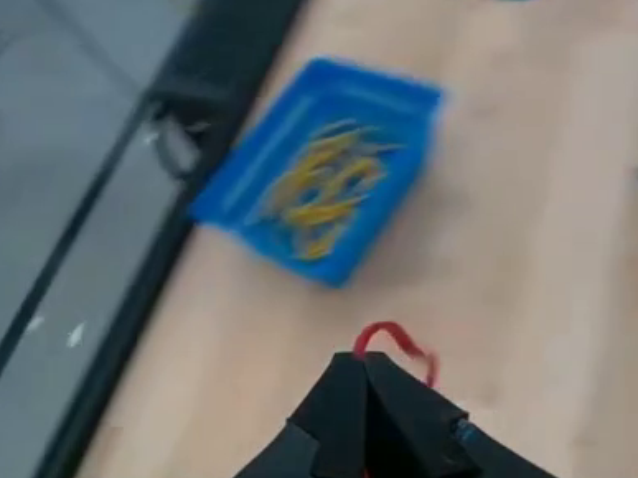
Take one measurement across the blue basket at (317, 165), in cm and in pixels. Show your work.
Physical span ≈ 15.2 cm
Opposite edges: (262, 256), (384, 75)
Apparent span = √((384 − 262)² + (256 − 75)²) = 218 px
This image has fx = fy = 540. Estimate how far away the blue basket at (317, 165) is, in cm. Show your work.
Depth = focal length × physical span / apparent span = 540 × 15.2 / 218 = 37.7 cm
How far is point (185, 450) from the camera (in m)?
0.352
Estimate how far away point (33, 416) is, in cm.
143.4
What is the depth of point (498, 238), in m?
0.349
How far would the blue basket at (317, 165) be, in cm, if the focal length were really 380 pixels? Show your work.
Depth = focal length × physical span / apparent span = 380 × 15.2 / 218 = 26.5 cm
